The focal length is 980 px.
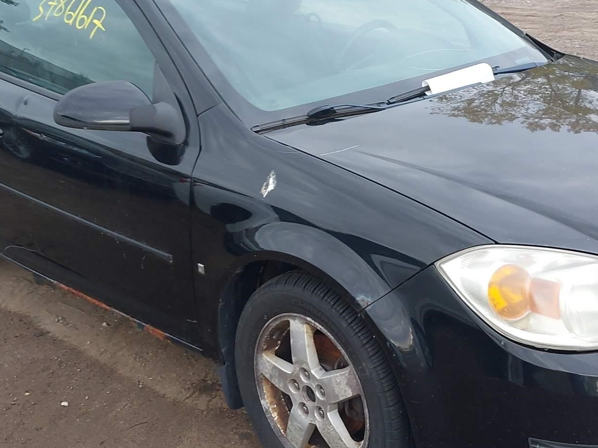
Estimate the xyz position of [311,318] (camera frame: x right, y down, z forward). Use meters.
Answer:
(0.04, 0.27, 2.78)

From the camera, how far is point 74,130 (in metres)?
3.53

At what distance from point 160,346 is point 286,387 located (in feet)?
4.21

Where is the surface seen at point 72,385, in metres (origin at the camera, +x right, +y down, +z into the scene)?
(-0.87, 0.62, 3.90)

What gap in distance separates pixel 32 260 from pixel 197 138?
50.2 inches

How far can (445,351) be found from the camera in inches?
97.8

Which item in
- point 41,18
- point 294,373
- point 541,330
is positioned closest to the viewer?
point 541,330

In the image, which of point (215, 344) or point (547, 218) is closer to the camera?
point (547, 218)

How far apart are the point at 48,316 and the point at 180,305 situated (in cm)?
142

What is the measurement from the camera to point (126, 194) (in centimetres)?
334

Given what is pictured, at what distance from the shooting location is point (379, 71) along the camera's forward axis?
11.3 ft

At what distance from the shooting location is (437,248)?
250 cm

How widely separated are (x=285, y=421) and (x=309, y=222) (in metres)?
0.73

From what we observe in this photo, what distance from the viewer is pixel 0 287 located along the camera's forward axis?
487cm

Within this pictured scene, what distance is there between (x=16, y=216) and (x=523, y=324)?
2310 millimetres

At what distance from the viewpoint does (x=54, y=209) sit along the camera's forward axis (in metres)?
3.72

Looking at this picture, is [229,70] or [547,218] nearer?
[547,218]

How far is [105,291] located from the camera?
3645 millimetres

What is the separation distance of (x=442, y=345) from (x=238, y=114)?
1040 millimetres

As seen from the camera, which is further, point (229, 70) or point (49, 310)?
point (49, 310)

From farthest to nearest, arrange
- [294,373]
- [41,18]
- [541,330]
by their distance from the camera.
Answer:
1. [41,18]
2. [294,373]
3. [541,330]

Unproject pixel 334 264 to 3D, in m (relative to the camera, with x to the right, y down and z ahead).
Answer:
(0.10, 0.11, 2.66)

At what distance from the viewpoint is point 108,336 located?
427 cm
